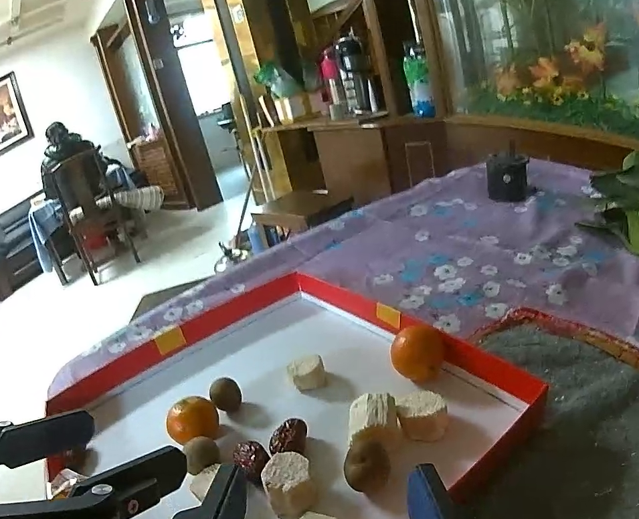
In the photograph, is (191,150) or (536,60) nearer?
(536,60)

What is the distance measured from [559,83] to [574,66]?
8.9cm

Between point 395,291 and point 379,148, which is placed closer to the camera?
point 395,291

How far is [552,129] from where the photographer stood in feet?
3.787

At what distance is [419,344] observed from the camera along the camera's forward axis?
0.243 metres

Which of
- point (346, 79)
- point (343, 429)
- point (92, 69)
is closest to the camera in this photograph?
point (343, 429)

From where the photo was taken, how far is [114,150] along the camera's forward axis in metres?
4.350

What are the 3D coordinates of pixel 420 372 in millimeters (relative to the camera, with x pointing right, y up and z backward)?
(62, -67, -241)

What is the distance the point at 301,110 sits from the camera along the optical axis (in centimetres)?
202.3

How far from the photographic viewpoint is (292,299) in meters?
0.387

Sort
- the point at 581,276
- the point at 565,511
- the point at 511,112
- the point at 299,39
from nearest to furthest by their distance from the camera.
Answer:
the point at 565,511, the point at 581,276, the point at 511,112, the point at 299,39

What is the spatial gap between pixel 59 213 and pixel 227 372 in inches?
134.95

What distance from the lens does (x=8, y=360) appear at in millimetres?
2130

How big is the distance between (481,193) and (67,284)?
340.5 centimetres

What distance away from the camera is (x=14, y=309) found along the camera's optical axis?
9.856ft

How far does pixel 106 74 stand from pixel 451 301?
5105 mm

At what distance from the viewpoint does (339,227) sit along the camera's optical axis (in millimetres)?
523

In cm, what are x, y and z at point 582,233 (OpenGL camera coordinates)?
(30.9, 5.1, -42.3)

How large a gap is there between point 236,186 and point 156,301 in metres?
3.200

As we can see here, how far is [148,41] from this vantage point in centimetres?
316.3

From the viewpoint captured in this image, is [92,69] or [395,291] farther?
[92,69]

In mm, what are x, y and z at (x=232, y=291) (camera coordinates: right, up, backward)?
(-93, -33, -439)

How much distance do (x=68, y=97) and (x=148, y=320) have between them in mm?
4865
